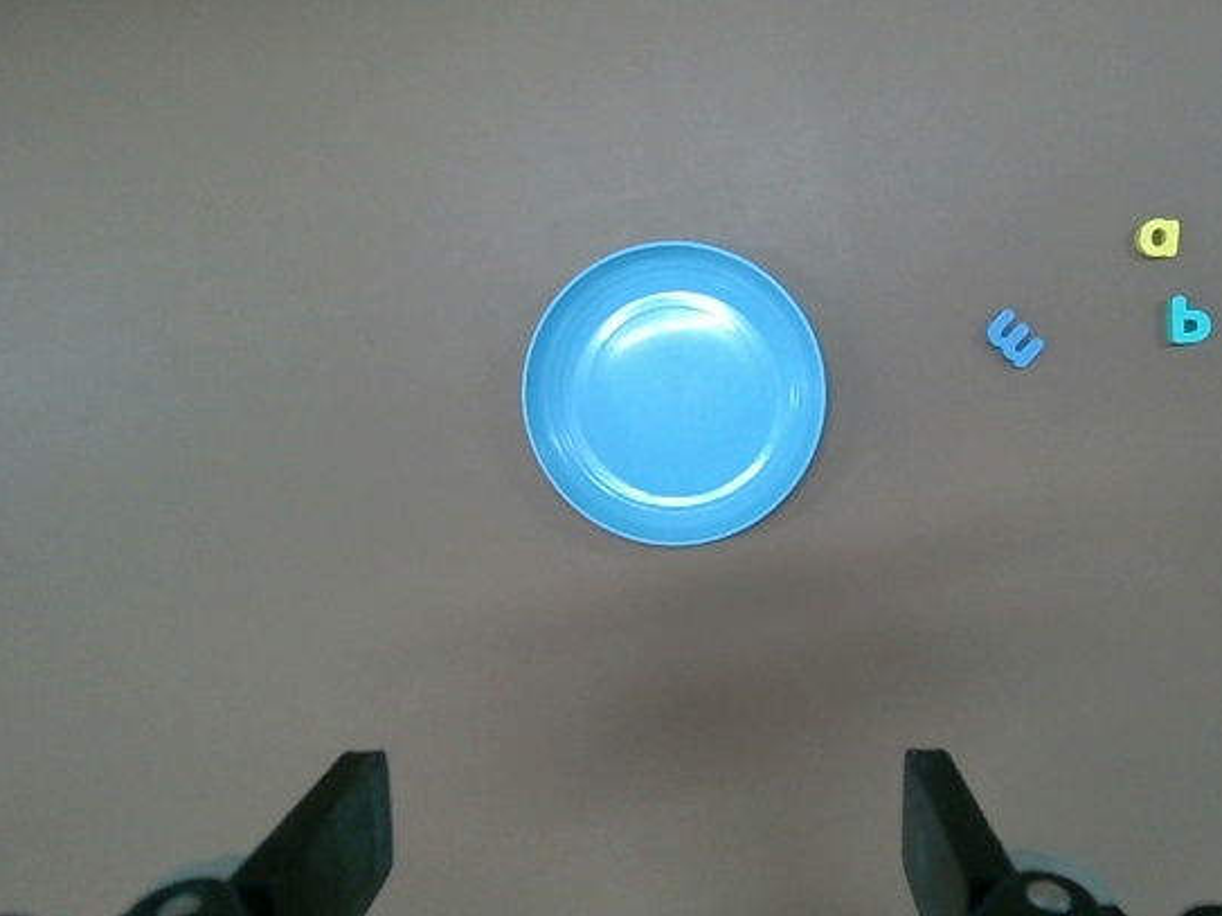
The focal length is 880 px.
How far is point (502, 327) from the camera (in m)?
0.59
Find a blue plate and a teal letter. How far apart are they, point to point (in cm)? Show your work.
Blue plate: pixel (676, 385), depth ≈ 58.4 cm
Teal letter: pixel (1189, 327), depth ≈ 57.7 cm
Offset in the image plane ≈ 34.4 cm
Depth offset = 58.4 - 57.7 = 0.7 cm
Total distance = sqrt(offset in the image plane^2 + depth offset^2) = sqrt(34.4^2 + 0.7^2) = 34.4 cm
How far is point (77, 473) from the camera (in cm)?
60.8
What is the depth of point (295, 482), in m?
0.60
